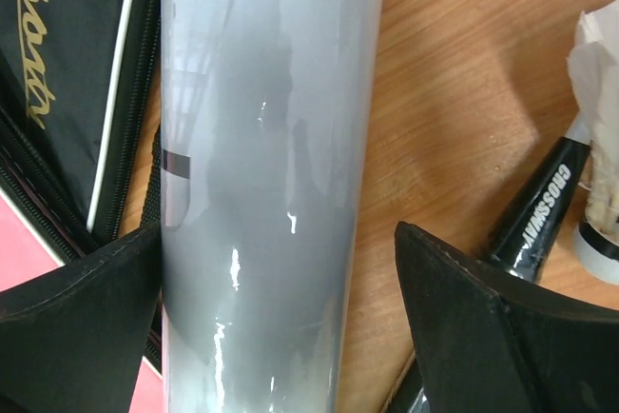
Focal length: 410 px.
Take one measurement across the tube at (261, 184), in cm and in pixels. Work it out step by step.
Real size ≈ 5.9 cm
Endpoints: (162, 184), (360, 184)
Size in pixels = 360 − 162 = 198 px
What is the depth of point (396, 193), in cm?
16.3
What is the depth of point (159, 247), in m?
0.137
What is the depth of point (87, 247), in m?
0.193
